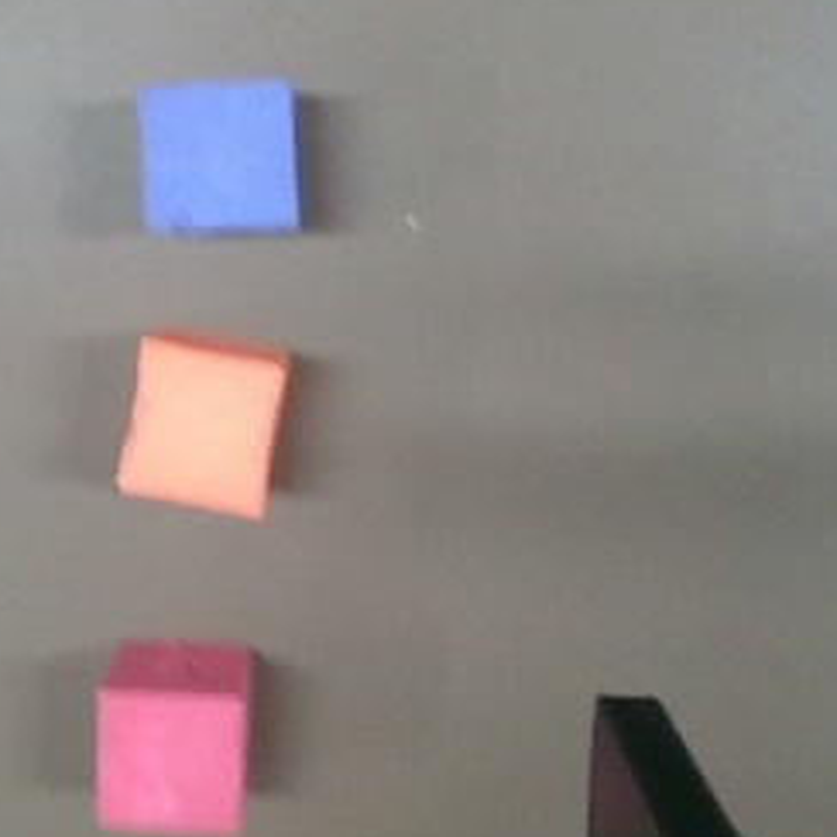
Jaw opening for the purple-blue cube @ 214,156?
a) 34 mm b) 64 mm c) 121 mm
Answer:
b) 64 mm
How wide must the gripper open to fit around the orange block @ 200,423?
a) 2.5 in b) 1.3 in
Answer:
a) 2.5 in
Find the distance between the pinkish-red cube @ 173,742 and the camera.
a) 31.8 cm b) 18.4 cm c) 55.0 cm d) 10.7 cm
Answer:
c) 55.0 cm
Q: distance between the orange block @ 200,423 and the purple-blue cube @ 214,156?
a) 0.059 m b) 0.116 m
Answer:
b) 0.116 m
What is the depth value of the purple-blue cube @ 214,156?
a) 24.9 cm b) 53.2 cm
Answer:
b) 53.2 cm
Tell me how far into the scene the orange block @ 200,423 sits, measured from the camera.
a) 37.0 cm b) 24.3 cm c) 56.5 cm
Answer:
c) 56.5 cm
